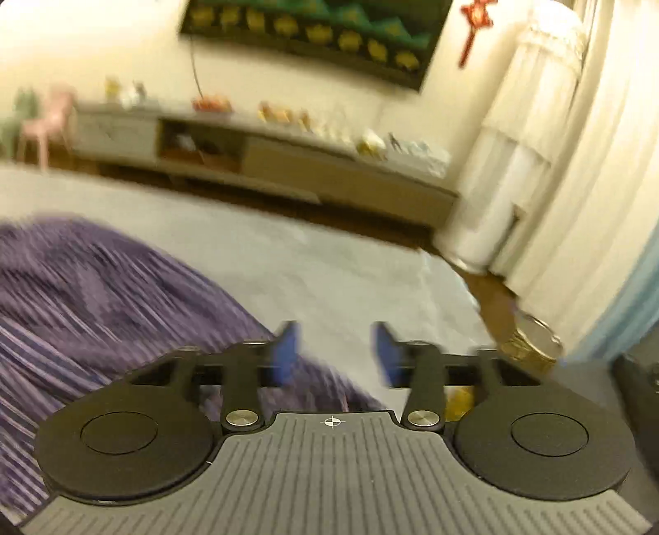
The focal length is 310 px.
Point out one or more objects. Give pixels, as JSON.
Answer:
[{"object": "garment", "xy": [91, 296]}]

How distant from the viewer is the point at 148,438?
0.156ft
